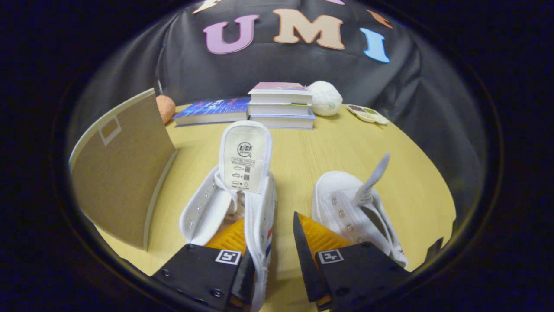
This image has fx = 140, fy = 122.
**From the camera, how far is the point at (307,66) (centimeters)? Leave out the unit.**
53

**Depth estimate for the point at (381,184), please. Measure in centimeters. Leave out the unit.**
22

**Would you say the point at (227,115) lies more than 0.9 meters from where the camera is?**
Nope.

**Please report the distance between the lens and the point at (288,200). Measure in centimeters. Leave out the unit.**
20

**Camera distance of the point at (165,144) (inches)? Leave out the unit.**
9

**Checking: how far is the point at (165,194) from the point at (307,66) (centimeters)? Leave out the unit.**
77

